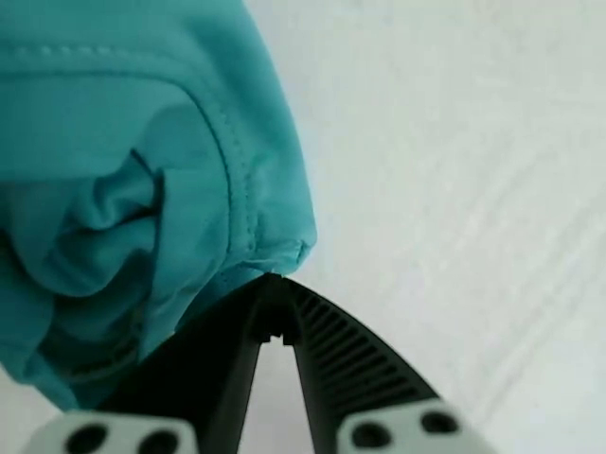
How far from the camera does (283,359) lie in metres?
0.160

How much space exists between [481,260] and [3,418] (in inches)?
7.85

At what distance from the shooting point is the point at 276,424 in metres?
0.172

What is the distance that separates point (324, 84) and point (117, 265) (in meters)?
0.075

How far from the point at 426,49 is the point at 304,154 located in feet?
0.147

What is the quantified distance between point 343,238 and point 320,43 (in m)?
0.060

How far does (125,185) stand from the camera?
10.2 cm

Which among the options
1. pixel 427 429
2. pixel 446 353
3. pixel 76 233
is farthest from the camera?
pixel 446 353

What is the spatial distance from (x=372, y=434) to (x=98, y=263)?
7.6 centimetres

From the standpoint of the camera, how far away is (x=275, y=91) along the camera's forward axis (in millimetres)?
111

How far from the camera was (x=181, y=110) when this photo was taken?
99 mm

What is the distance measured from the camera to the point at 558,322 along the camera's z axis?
0.489 ft

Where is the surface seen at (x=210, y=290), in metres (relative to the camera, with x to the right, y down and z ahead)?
(-0.028, 0.019, 0.129)

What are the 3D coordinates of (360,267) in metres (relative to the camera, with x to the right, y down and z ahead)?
(0.020, 0.013, 0.145)

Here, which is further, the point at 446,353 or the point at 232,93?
the point at 446,353

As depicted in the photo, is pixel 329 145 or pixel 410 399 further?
pixel 329 145

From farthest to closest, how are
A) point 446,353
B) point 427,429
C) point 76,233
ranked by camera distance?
point 446,353
point 76,233
point 427,429

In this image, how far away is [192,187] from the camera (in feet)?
0.352

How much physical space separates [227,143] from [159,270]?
3.7 cm

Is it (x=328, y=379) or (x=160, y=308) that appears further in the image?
(x=160, y=308)

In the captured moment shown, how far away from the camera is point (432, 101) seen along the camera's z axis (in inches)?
4.88

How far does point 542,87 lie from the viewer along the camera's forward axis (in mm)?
121

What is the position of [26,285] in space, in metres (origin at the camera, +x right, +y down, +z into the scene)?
(-0.067, 0.014, 0.104)
